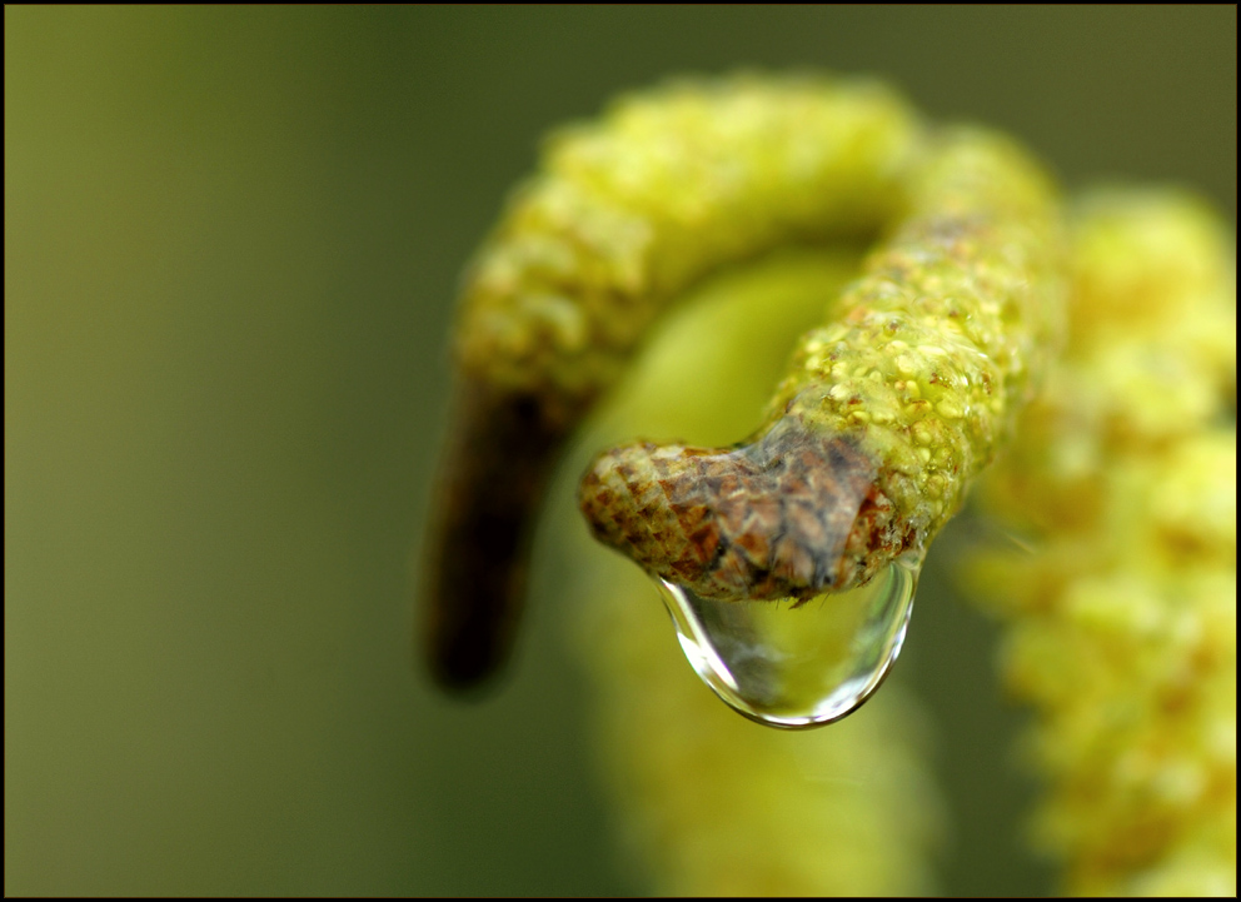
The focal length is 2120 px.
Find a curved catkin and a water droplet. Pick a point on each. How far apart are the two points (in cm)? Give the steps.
Curved catkin: at (614, 287), depth: about 5.1 cm
Water droplet: at (798, 647), depth: about 4.5 cm
Difference across the image: about 0.9 cm
Depth difference = 5.1 - 4.5 = 0.6 cm
Straight-line distance = sqrt(difference across the image^2 + depth difference^2) = sqrt(0.9^2 + 0.6^2) = 1.1 cm
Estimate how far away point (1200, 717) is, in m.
0.052
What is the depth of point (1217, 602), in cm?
5.2
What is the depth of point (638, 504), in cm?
4.1
